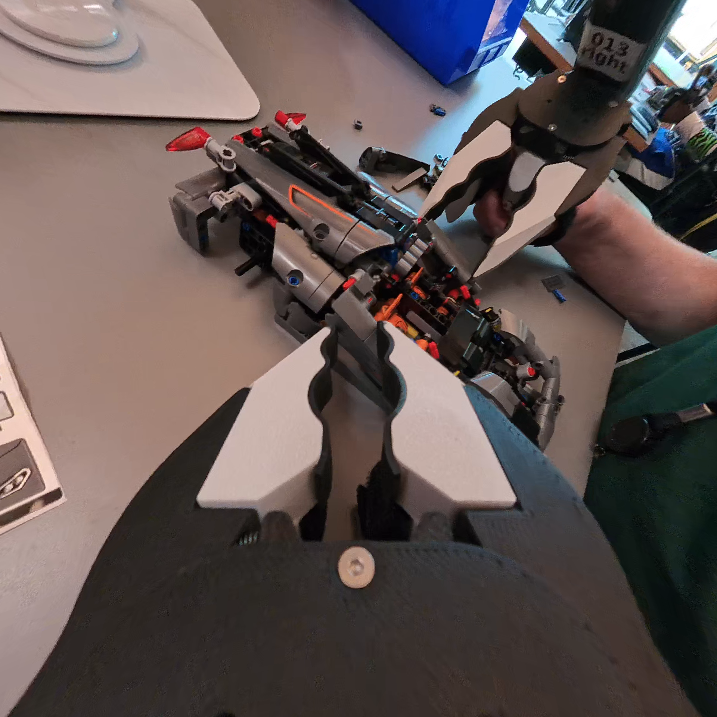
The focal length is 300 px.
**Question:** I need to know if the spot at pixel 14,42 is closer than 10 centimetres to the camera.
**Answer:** no

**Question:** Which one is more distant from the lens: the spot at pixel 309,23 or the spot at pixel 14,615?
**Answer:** the spot at pixel 309,23

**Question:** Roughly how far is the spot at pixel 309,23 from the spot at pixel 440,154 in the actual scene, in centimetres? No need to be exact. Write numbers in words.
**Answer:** twenty-two centimetres

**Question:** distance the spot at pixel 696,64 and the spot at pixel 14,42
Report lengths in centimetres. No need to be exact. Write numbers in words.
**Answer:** six hundred eighteen centimetres

